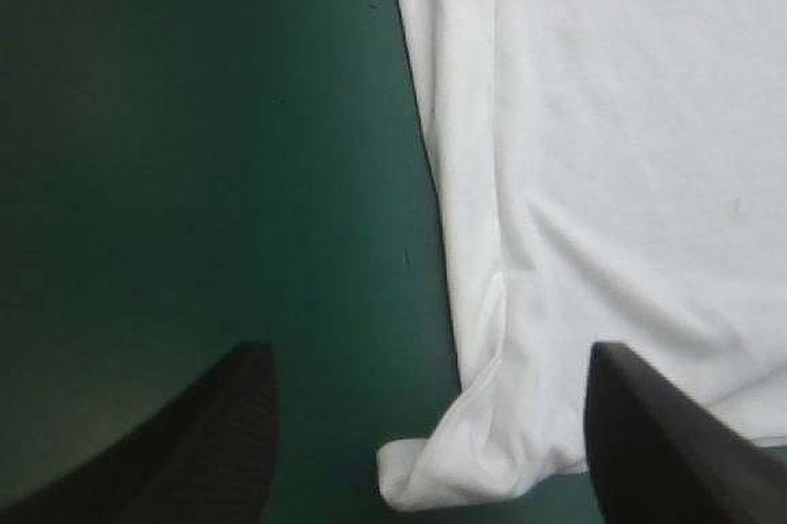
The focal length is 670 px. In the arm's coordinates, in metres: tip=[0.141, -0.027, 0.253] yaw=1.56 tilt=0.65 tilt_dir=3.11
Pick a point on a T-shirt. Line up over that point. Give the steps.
T-shirt: at (643, 90)
Where the gripper would land: (430, 403)
Gap right in the picture ≈ 0.111 m
Gap up in the picture ≈ 0.150 m
Picture right, in the arm's axes = (cos(yaw), sin(yaw)) = (cos(1.56), sin(1.56)) = (0.011, 1.000)
Picture up, in the arm's axes = (-sin(yaw), cos(yaw)) = (-1.000, 0.011)
Move = gap right · picture right + gap up · picture up = 0.111 · (0.011, 1.000) + 0.150 · (-1.000, 0.011) = (-0.149, 0.113) m
Goal = tip + move = (0.141, -0.027) + (-0.149, 0.113) = (-0.008, 0.086) m
Distance to move = √((-0.149)² + 0.113²) = 0.187 m
Lined up before the move (within 0.02 m)? 0.187 ≥ 0.02, so no
